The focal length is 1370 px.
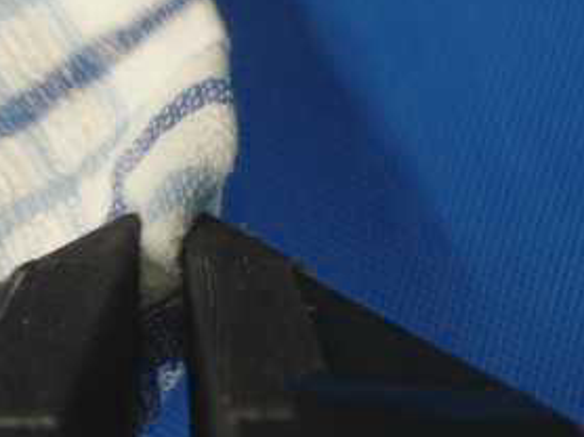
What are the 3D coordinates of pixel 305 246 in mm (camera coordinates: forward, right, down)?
(206, 2, 4)

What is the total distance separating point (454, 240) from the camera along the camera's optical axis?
0.210 metres

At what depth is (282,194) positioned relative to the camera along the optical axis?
20.7 cm

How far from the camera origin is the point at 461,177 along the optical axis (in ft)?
0.698

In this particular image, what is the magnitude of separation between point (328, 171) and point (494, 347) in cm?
3.6

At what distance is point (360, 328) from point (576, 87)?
0.407ft

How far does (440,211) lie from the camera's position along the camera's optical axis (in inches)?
8.31

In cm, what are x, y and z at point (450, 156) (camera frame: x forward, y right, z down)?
(21.3, 2.4, -1.0)

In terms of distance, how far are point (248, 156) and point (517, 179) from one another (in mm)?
42

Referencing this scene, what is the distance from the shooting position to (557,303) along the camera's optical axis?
0.211 m

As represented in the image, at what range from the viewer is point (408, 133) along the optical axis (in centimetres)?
21.3

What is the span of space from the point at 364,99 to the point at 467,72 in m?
0.017

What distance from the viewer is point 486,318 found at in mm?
208

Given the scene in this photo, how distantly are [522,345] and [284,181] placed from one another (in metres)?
0.043

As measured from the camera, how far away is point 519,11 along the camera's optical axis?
220 mm

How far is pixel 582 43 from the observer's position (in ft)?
0.725

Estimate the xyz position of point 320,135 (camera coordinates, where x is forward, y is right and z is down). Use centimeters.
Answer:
(21.0, 0.4, -1.3)
